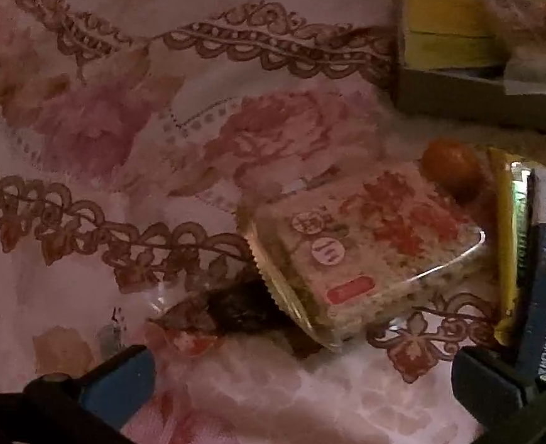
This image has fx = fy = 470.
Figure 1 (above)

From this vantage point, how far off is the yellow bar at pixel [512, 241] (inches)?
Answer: approx. 8.0 inches
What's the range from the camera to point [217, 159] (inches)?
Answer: approx. 10.9 inches
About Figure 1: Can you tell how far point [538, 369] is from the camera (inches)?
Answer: approx. 6.7 inches
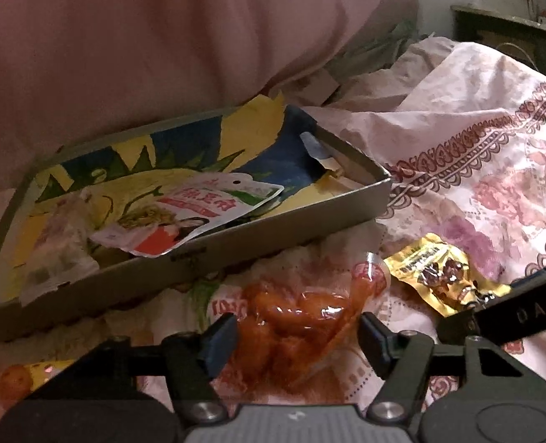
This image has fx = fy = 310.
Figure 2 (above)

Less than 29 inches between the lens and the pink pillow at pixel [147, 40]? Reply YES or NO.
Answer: YES
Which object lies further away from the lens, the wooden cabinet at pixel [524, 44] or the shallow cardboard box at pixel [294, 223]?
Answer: the wooden cabinet
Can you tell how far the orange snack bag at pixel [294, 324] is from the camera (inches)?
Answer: approx. 6.0 inches
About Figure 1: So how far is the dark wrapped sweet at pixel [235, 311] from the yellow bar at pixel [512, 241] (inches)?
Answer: approx. 5.4 inches
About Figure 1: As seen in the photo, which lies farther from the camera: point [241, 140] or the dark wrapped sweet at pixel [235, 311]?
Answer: point [241, 140]
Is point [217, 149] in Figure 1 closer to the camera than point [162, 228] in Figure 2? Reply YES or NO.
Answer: NO
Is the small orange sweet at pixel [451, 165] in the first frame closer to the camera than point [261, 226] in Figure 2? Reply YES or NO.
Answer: NO
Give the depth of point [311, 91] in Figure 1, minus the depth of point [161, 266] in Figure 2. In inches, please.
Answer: 4.1 inches
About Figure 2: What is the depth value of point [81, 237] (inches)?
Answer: approx. 7.5 inches
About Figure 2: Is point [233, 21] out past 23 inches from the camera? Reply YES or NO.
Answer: NO
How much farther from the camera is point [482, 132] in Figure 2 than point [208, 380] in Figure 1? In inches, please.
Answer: 5.9 inches
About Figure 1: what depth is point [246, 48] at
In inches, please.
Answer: approx. 11.7 inches
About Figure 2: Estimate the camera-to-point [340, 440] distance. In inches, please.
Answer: approx. 1.9 inches
